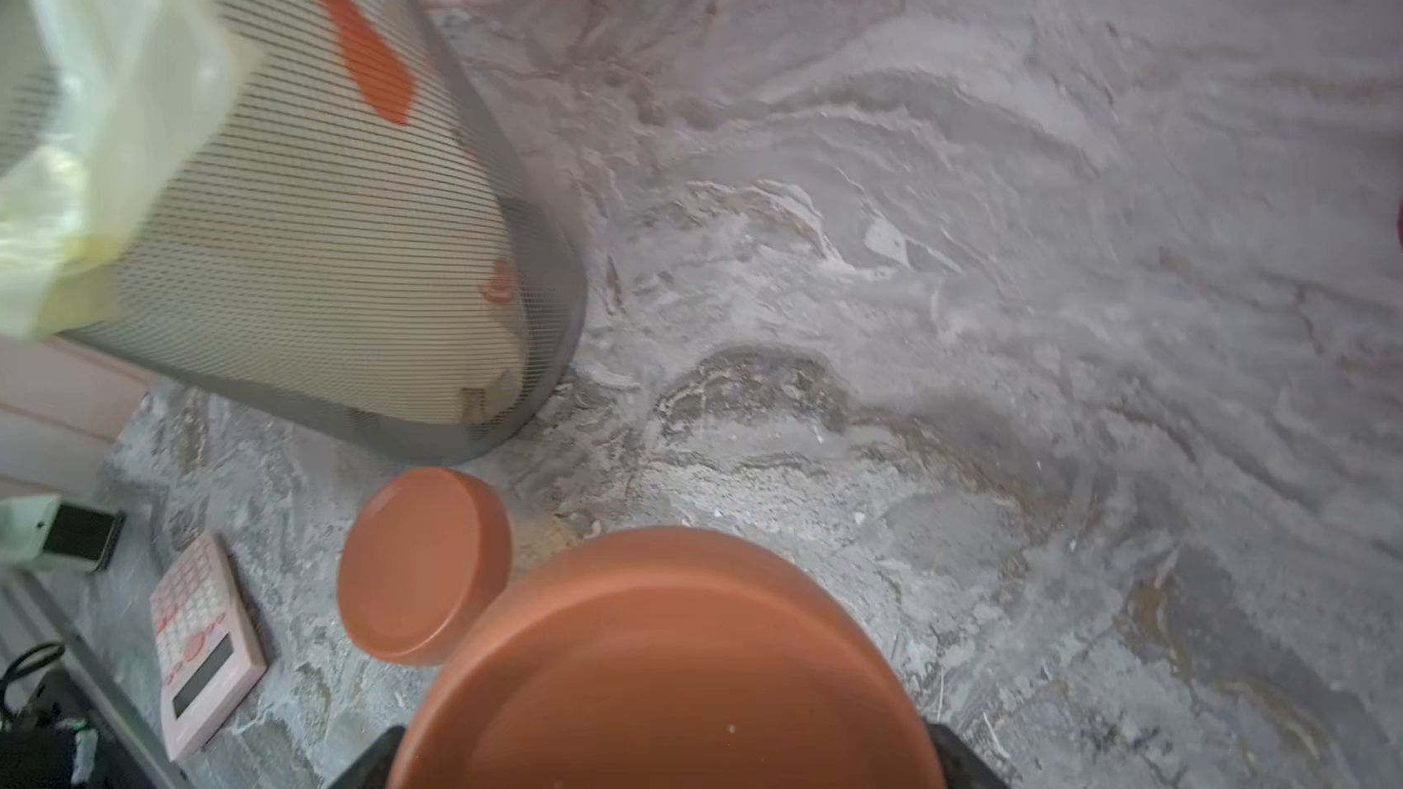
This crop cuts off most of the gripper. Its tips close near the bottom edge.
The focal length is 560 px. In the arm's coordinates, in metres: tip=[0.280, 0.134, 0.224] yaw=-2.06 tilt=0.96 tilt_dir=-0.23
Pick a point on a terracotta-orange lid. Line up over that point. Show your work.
Terracotta-orange lid: at (664, 777)
Spot straight below the gripper: (674, 759)
Offset right in the image ≈ 0.005 m
Offset up in the image ≈ -0.002 m
Image right, in the arm's axes = (cos(yaw), sin(yaw)) = (cos(-2.06), sin(-2.06)) = (-0.470, -0.883)
Image up, in the arm's axes = (-sin(yaw), cos(yaw)) = (0.883, -0.470)
Move = offset right · image right + offset up · image up = 0.005 · (-0.470, -0.883) + (-0.002) · (0.883, -0.470) = (-0.004, -0.003) m
Goal = tip + move = (0.280, 0.134) + (-0.004, -0.003) = (0.276, 0.131) m
Distance to move = √((-0.004)² + (-0.003)²) = 0.005 m
Already lined up (within 0.02 m)? 0.005 < 0.02, so yes
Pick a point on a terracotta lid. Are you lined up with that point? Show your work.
Terracotta lid: at (422, 561)
Spot straight below the gripper: (674, 759)
Offset right in the image ≈ -0.152 m
Offset up in the image ≈ 0.066 m
Image right, in the arm's axes = (cos(yaw), sin(yaw)) = (cos(-2.06), sin(-2.06)) = (-0.470, -0.883)
Image up, in the arm's axes = (-sin(yaw), cos(yaw)) = (0.883, -0.470)
Move = offset right · image right + offset up · image up = -0.152 · (-0.470, -0.883) + 0.066 · (0.883, -0.470) = (0.130, 0.103) m
Goal = tip + move = (0.280, 0.134) + (0.130, 0.103) = (0.410, 0.237) m
Distance to move = √(0.130² + 0.103²) = 0.166 m
Lined up (within 0.02 m)? 0.166 ≥ 0.02, so no
